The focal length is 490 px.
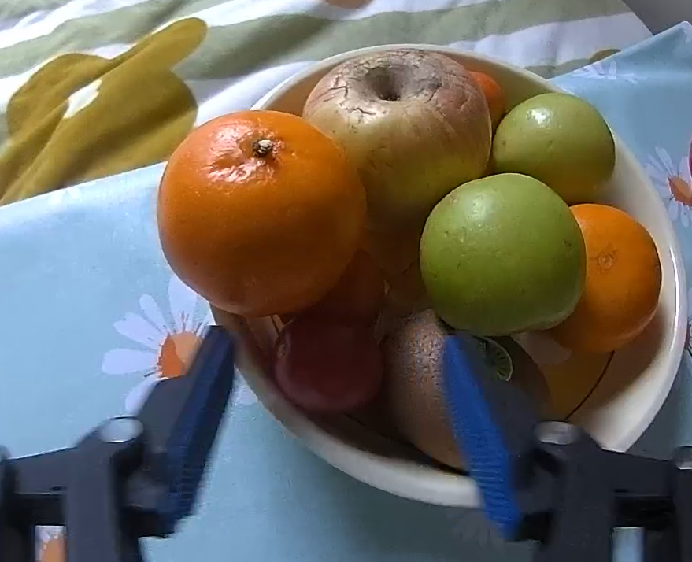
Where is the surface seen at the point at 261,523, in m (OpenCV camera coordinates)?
(-0.029, 0.086, 0.154)

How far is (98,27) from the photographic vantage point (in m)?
0.492

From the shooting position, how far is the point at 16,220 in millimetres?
187

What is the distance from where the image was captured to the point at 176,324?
0.180 m

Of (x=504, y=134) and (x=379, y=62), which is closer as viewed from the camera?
(x=379, y=62)

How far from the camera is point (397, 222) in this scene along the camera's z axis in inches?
6.34

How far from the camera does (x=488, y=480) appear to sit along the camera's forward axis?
8.0cm

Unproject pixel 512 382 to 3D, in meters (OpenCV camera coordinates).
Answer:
(0.050, 0.032, 0.140)

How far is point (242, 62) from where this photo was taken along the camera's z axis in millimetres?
467

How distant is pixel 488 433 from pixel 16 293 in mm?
190

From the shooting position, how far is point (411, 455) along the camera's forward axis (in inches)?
5.91

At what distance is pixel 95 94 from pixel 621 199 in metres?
0.466

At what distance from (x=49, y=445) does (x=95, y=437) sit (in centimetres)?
11.0

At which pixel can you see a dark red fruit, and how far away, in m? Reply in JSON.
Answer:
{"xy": [327, 367], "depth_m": 0.136}

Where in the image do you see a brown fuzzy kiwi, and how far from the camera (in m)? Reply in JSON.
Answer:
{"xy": [427, 387], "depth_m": 0.139}

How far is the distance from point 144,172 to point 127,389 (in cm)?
10.3

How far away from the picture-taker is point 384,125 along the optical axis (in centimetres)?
14.6

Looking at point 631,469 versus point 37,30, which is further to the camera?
point 37,30

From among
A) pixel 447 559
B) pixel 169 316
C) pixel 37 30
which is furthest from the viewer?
pixel 37 30
